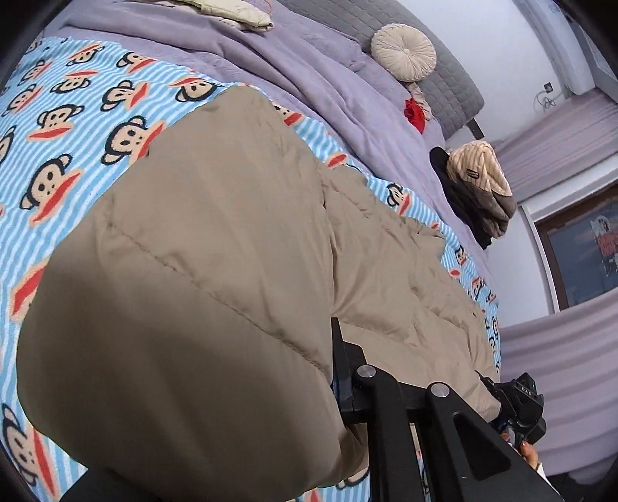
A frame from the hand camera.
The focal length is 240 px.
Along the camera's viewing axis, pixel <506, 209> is 628 mm out.
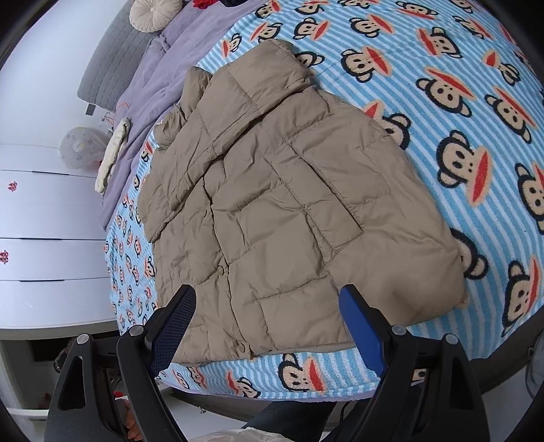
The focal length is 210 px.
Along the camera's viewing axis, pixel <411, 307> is 133 mm out.
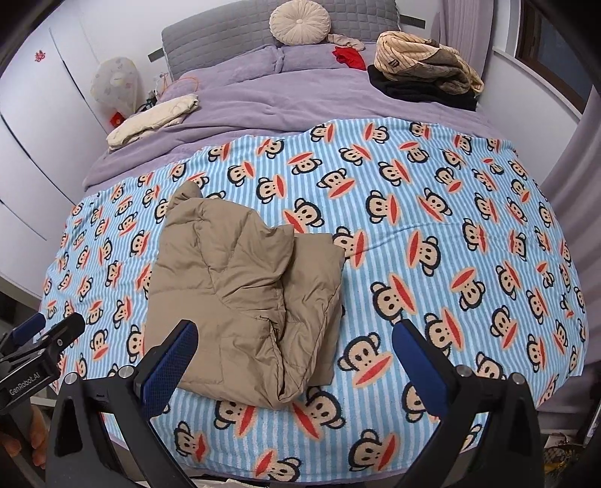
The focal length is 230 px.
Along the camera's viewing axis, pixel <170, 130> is 676 mm out.
